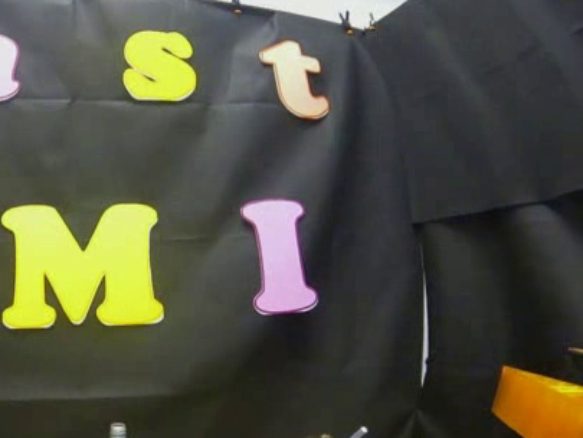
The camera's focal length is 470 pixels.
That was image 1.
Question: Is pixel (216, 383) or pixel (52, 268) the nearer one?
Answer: Pixel (52, 268)

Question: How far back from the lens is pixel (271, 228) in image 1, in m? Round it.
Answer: 1.05 m

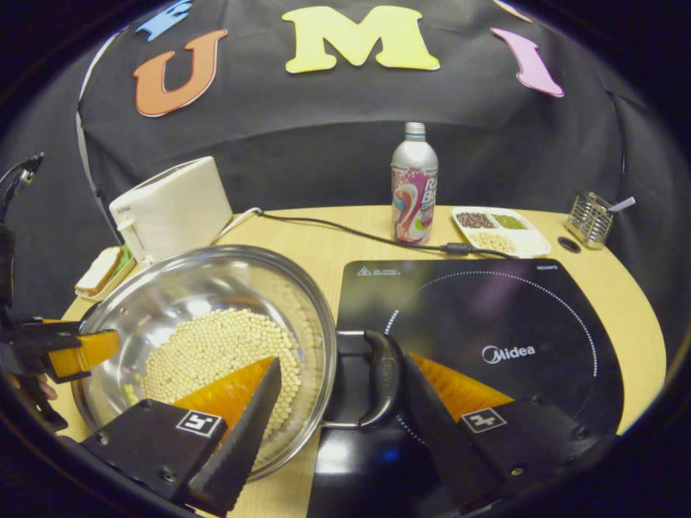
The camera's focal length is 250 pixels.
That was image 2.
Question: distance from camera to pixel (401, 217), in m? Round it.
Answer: 0.36 m

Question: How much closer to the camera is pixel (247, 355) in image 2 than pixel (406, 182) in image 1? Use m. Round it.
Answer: 1.10 m

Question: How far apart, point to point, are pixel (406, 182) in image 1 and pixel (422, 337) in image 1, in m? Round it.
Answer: 0.47 m

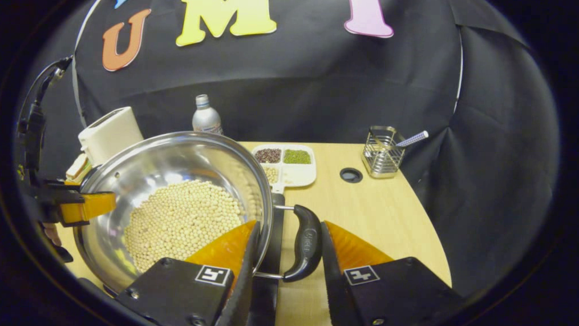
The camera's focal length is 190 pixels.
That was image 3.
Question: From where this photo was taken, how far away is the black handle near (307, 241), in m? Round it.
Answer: 0.13 m

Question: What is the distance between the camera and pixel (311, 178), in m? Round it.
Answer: 0.38 m

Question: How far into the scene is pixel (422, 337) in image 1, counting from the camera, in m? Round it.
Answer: 1.13 m

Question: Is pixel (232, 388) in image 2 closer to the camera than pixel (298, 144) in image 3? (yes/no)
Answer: Yes

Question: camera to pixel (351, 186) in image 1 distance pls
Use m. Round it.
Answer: 1.22 m

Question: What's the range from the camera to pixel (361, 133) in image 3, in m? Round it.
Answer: 0.62 m

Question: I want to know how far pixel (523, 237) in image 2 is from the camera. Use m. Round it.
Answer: 0.33 m

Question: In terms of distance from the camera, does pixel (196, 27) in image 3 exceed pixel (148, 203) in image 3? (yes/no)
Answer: Yes

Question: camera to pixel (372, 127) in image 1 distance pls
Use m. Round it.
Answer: 1.30 m

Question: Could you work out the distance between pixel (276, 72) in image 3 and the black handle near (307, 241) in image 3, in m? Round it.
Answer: 0.54 m

